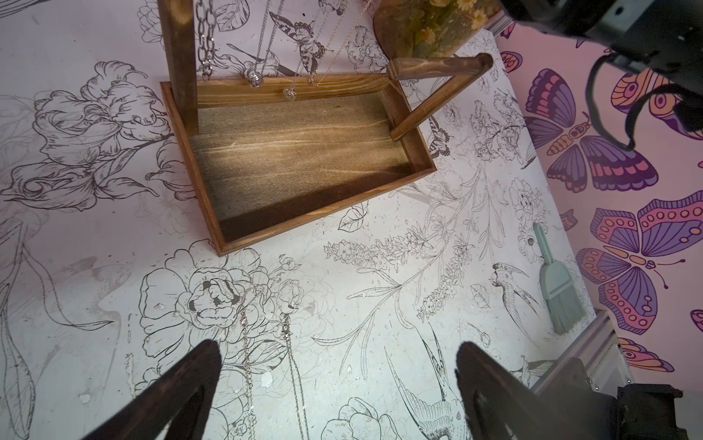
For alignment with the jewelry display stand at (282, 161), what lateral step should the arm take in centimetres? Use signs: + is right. -6.7
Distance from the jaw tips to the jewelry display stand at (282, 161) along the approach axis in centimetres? 22.0
